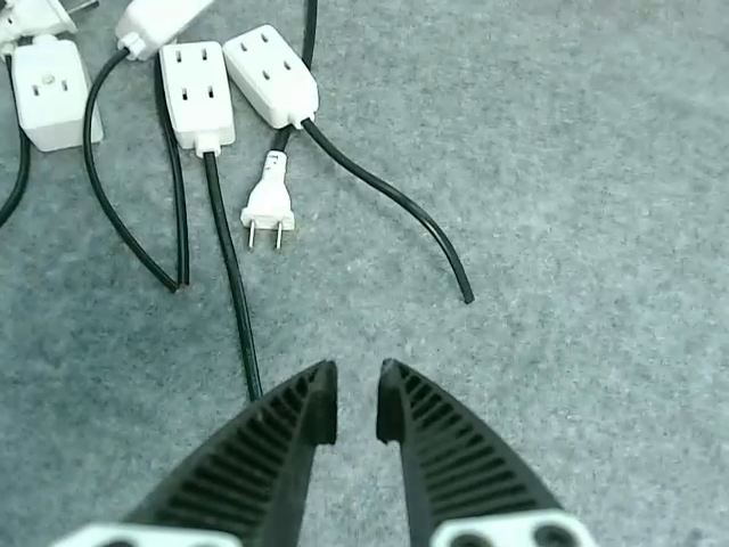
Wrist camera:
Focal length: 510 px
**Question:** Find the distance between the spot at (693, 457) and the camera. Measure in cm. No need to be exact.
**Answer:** About 24 cm from the camera.

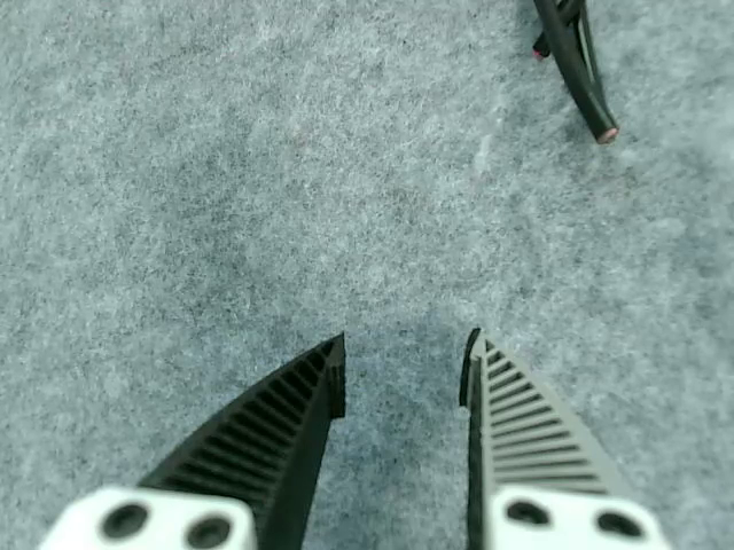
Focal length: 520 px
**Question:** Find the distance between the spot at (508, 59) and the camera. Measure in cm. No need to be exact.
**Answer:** About 14 cm from the camera.

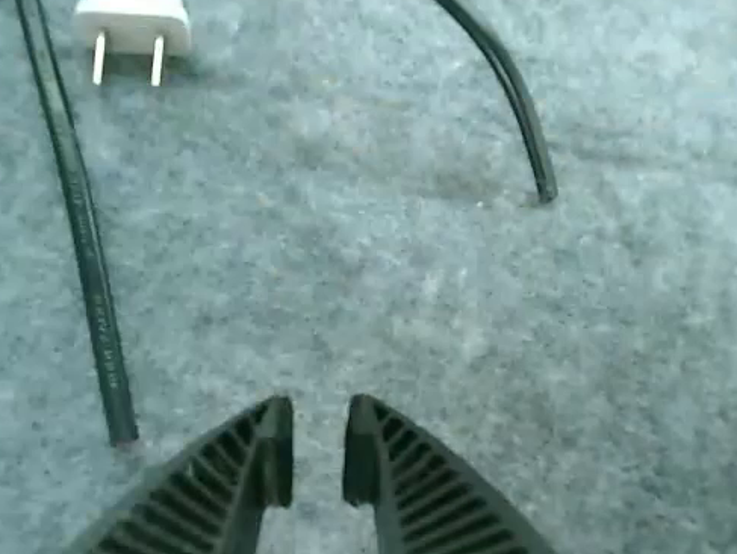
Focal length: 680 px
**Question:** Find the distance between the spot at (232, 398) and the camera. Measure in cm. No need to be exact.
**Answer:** About 14 cm from the camera.

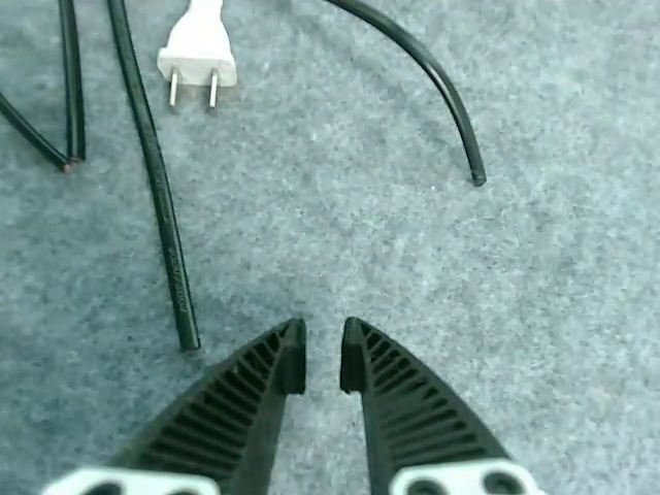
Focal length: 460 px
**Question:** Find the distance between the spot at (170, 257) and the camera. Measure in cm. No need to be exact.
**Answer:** About 14 cm from the camera.

